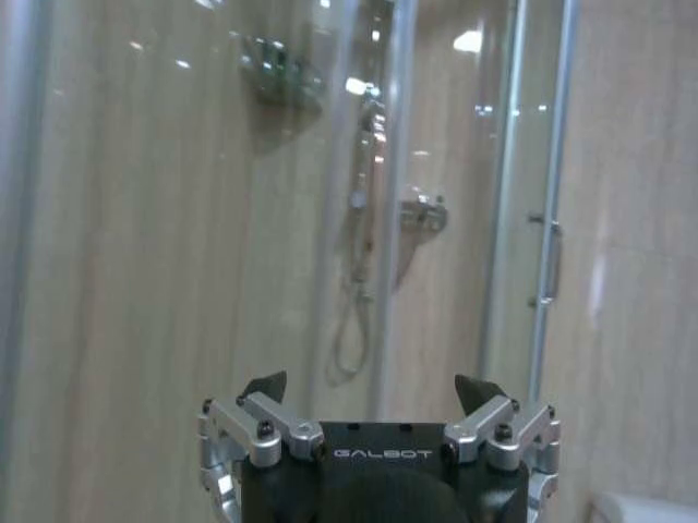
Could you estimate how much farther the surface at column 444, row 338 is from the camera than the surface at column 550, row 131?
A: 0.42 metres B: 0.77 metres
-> A: 0.42 metres
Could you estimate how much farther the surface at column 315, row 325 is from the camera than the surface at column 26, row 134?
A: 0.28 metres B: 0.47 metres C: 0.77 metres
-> C: 0.77 metres
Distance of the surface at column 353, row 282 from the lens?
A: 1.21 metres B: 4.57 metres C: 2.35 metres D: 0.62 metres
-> A: 1.21 metres
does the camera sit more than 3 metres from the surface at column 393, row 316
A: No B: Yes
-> A: No
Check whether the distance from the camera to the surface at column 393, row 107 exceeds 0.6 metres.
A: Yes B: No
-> A: Yes
